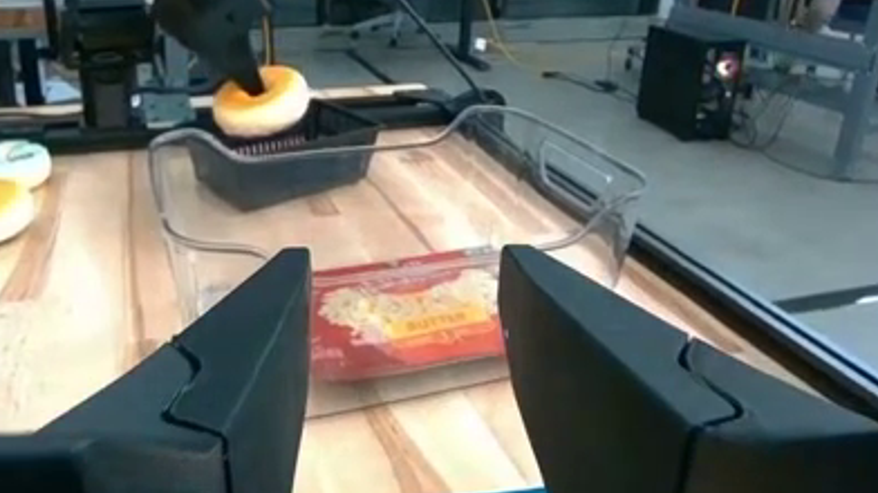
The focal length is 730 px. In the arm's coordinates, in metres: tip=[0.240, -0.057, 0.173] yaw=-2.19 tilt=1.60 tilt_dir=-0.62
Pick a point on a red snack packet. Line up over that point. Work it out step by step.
Red snack packet: at (404, 312)
Going straight down, the gripper lands: below the image
Gap right in the image ≈ 0.016 m
Gap up in the image ≈ 0.264 m
Image right, in the arm's axes = (cos(yaw), sin(yaw)) = (cos(-2.19), sin(-2.19)) = (-0.580, -0.814)
Image up, in the arm's axes = (-sin(yaw), cos(yaw)) = (0.814, -0.580)
Move = gap right × image right + gap up × image up = 0.016 × (-0.580, -0.814) + 0.264 × (0.814, -0.580) = (0.206, -0.166) m
Target = tip + move = (0.240, -0.057) + (0.206, -0.166) = (0.446, -0.223) m
Distance to move = √(0.206² + (-0.166)²) = 0.265 m
Already lined up (within 0.02 m)? 0.265 ≥ 0.02, so no
